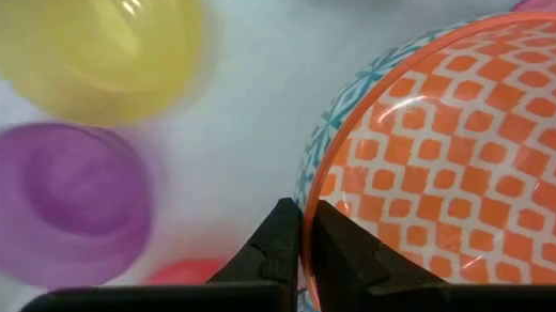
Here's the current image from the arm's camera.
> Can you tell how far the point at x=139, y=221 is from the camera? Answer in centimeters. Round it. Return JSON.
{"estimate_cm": 29}
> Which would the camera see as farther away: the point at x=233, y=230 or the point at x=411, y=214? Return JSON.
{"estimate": "point at x=233, y=230"}
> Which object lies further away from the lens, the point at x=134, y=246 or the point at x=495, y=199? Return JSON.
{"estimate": "point at x=134, y=246"}
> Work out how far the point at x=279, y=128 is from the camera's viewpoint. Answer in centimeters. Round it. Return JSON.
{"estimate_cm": 29}
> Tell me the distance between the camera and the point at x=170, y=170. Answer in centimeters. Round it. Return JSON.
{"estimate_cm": 28}
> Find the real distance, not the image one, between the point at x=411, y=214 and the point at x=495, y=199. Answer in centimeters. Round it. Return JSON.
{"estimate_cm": 4}
